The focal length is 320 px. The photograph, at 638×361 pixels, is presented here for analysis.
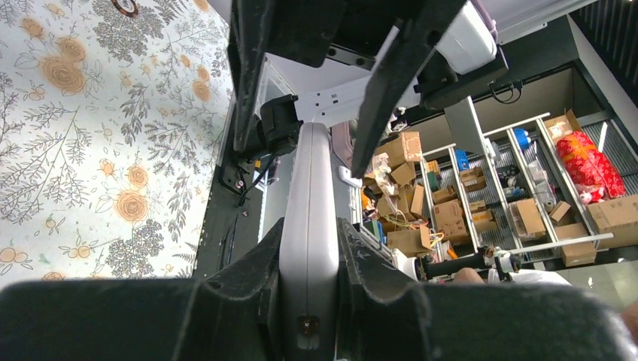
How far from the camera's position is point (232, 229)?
21.25 inches

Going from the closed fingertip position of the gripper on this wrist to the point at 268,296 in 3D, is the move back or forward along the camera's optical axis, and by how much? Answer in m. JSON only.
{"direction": "back", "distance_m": 0.075}

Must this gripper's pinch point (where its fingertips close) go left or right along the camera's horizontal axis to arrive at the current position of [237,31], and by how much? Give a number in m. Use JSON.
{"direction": "left", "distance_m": 0.045}

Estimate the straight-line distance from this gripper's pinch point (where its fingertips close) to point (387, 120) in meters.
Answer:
0.067

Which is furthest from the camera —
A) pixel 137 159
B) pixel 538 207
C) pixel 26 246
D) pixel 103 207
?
pixel 538 207

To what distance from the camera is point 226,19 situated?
2.338 ft

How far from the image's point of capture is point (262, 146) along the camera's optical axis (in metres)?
0.578

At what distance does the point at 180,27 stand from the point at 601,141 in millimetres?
4581

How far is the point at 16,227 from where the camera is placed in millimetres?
301

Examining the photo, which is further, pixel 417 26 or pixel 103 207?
pixel 103 207

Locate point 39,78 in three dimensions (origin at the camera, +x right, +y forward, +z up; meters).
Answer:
(-0.312, 0.355, 0.117)

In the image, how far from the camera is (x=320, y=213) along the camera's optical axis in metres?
0.103

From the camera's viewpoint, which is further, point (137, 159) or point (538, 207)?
point (538, 207)

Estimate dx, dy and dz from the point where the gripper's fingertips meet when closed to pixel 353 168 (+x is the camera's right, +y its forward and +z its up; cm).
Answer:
(2.1, 3.3, 2.8)

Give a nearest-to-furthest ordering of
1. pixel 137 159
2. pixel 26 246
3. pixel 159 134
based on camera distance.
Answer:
pixel 26 246
pixel 137 159
pixel 159 134

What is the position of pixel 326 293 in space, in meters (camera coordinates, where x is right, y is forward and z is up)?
(0.001, 0.086, -0.029)

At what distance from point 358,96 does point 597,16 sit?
4.885 metres

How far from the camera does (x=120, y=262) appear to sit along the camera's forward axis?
14.57 inches

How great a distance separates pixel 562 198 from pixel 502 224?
669 mm

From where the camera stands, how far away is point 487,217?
3726mm

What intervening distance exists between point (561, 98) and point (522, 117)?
443mm

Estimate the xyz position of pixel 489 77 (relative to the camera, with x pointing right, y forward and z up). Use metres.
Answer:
(0.231, 0.439, 0.146)

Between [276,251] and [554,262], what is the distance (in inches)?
165.22

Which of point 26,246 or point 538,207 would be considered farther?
point 538,207

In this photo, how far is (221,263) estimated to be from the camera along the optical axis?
0.290ft

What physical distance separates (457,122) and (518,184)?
331.9cm

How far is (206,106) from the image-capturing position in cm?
57.6
